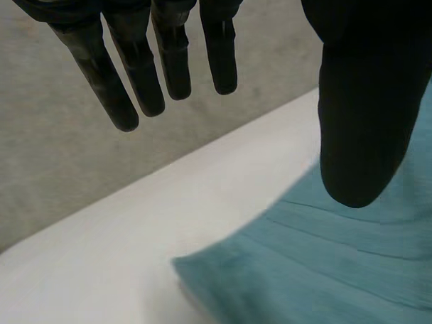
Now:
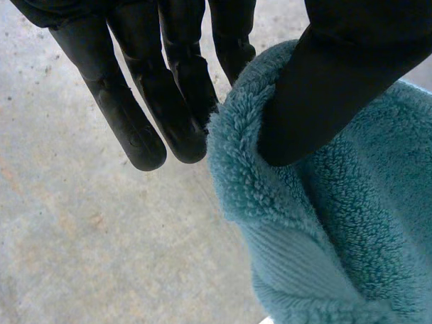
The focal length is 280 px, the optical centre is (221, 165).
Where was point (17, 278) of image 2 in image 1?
out of view
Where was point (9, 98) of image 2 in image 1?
out of view
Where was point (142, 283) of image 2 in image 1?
[76, 101]
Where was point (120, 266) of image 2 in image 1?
[53, 80]
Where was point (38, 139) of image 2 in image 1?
out of view
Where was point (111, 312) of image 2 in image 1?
[44, 121]
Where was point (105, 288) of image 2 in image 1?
[37, 98]
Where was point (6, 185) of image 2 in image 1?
out of view
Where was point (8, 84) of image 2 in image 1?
out of view
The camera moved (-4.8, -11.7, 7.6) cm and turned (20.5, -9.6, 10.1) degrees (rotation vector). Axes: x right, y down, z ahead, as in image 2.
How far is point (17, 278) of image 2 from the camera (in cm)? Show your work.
Same point in image 1: out of view, so can't triangulate
Estimated depth ≈ 55.9 cm
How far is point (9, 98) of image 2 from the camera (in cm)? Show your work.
Same point in image 1: out of view, so can't triangulate
Estimated depth ≈ 61.8 cm
